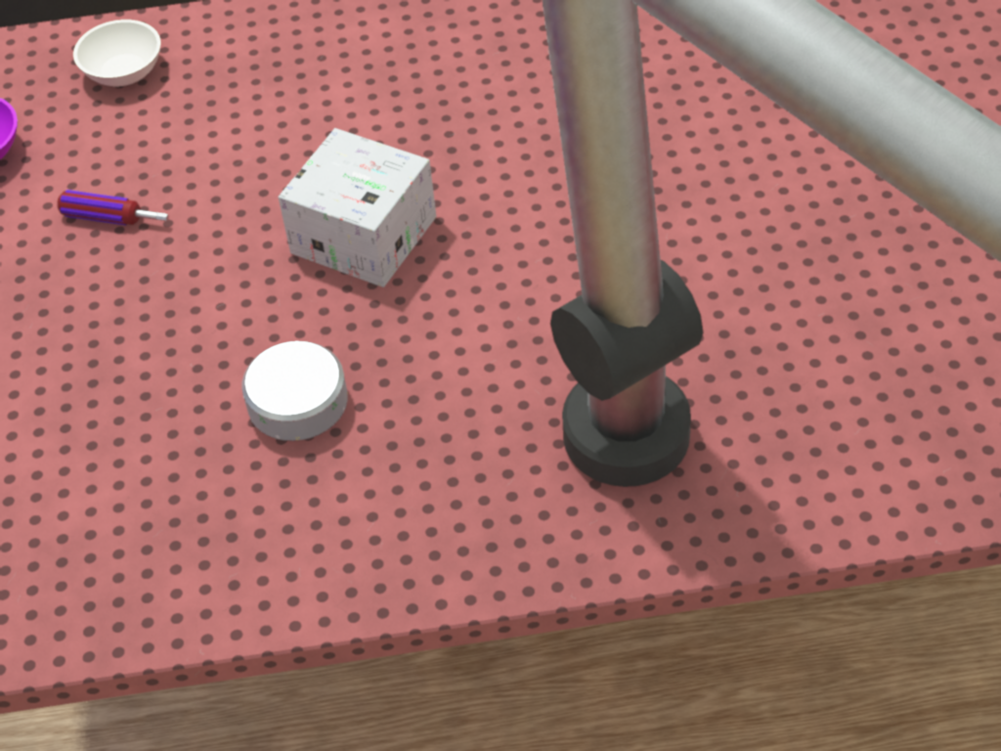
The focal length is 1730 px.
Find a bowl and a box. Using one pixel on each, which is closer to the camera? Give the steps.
Bowl: pixel (117, 52), depth ~ 175.6 cm
Box: pixel (358, 206), depth ~ 150.3 cm
Compare the depths: 150.3 < 175.6
Answer: box
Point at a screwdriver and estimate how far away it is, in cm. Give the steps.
Pixel: (104, 208)
Edges: (58, 202), (168, 217)
Size in pixels = sqrt((168 - 58)**2 + (217 - 202)**2) = 111 px
Physical size ~ 10.6 cm
Distance = focal length * physical size / size in pixels = 1730 * 10.6 / 111 = 165.2 cm
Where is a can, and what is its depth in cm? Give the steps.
Pixel: (294, 390)
Edges: (245, 403), (344, 378)
Size in pixels = sqrt((344 - 245)**2 + (403 - 378)**2) = 102 px
Physical size ~ 8.4 cm
Distance = focal length * physical size / size in pixels = 1730 * 8.4 / 102 = 142.5 cm
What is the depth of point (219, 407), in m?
1.466
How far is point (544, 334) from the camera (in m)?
1.496
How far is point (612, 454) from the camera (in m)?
1.368
